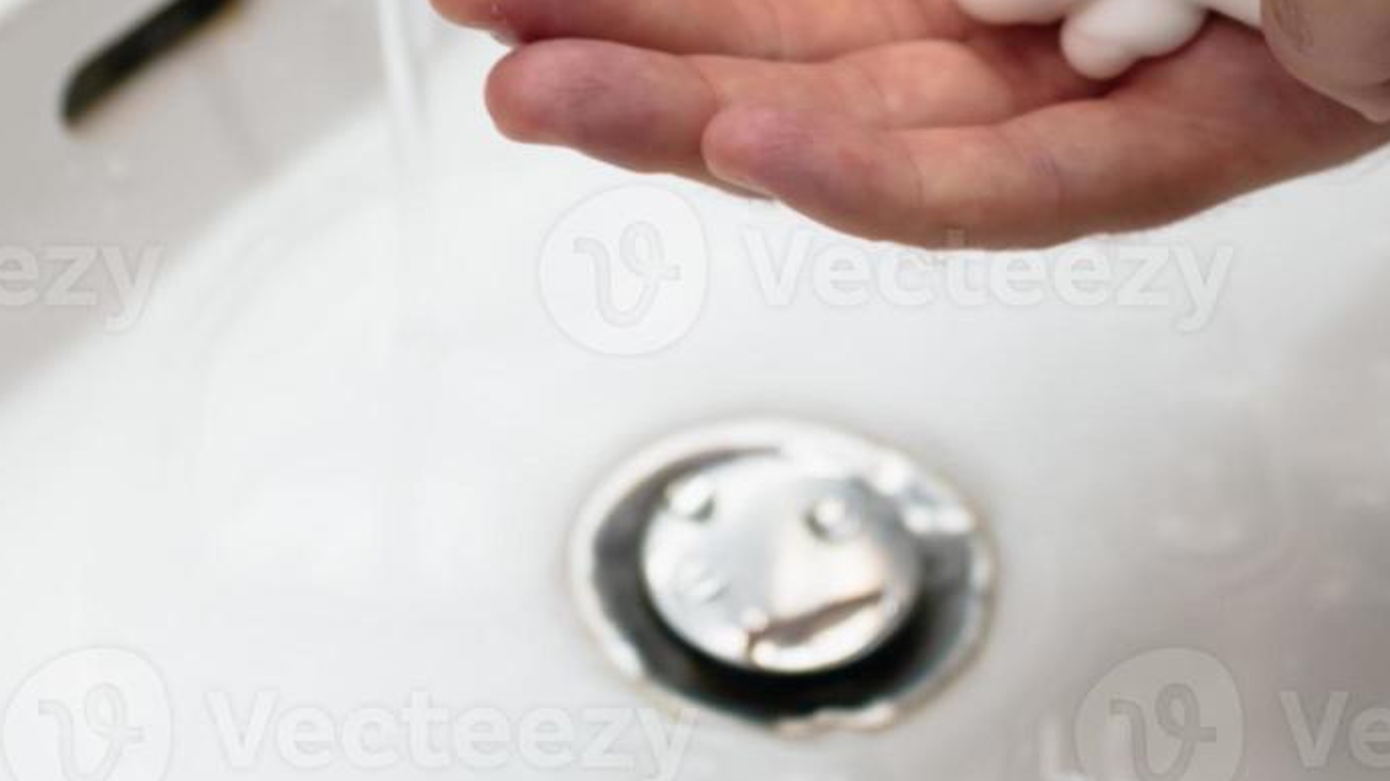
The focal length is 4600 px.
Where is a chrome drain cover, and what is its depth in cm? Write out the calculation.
Pixel: (785, 576)
Endpoints: (577, 547), (985, 602)
Span in pixels = √((985 − 577)² + (602 − 547)²) = 412 px
Physical span ≈ 6.4 cm
Depth = focal length × physical span ÷ span in pixels = 4600 × 6.4 ÷ 412 = 71.5 cm
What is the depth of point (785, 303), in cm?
75.8
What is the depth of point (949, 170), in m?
0.645
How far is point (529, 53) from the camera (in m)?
0.633
